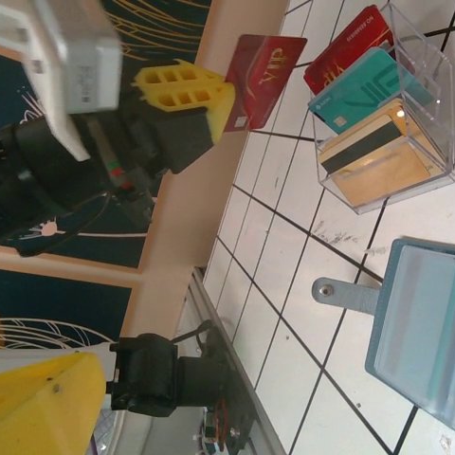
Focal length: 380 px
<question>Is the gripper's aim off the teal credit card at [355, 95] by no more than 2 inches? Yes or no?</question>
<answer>no</answer>
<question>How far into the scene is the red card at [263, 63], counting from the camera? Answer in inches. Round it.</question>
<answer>10</answer>
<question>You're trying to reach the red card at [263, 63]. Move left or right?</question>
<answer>left</answer>
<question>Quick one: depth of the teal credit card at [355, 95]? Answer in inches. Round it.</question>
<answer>11</answer>
